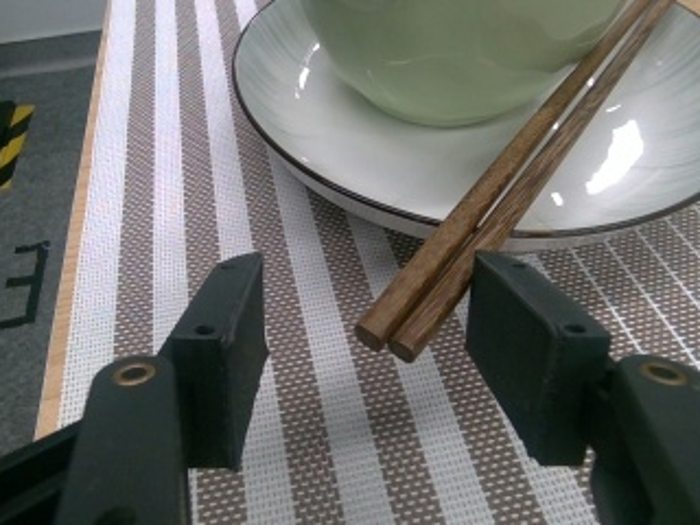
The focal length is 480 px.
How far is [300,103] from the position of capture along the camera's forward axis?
19.3 centimetres

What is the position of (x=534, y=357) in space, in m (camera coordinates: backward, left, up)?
(-0.075, -0.028, -0.015)

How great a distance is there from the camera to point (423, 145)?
18.0 centimetres

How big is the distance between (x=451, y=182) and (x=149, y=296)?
0.109 metres

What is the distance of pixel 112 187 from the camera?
0.580ft

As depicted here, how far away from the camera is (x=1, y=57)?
131.6cm

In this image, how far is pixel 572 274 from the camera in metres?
0.155

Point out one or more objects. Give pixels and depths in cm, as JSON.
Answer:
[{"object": "striped placemat", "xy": [184, 141], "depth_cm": 19.4}, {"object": "pale saucer", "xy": [644, 165], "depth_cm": 16.9}]

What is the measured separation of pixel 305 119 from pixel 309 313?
0.084 meters

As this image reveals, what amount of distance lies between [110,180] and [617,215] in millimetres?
177

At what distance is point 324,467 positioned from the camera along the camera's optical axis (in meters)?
0.118

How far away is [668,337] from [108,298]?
16.9cm

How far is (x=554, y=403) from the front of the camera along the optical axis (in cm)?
7.3

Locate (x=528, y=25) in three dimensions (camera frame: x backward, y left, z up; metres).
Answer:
(-0.132, -0.048, 0.065)

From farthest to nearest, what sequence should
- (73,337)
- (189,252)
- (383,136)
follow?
(383,136) → (189,252) → (73,337)

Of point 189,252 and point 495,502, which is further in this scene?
point 189,252

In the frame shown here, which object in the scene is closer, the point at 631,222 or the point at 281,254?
the point at 631,222

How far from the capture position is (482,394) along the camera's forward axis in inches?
5.14
